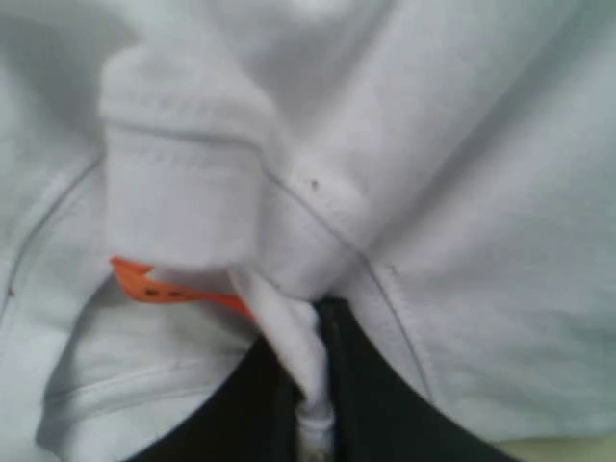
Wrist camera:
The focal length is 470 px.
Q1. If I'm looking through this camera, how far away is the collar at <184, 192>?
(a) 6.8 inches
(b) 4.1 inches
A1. (b) 4.1 inches

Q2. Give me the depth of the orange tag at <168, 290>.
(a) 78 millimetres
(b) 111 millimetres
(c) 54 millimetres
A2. (b) 111 millimetres

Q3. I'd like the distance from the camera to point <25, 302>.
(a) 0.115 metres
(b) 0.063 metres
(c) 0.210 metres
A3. (a) 0.115 metres

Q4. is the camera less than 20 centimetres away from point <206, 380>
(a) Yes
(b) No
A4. (a) Yes

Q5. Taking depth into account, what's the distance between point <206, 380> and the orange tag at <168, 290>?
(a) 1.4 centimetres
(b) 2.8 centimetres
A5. (b) 2.8 centimetres

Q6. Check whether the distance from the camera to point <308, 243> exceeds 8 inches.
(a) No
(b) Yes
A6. (a) No

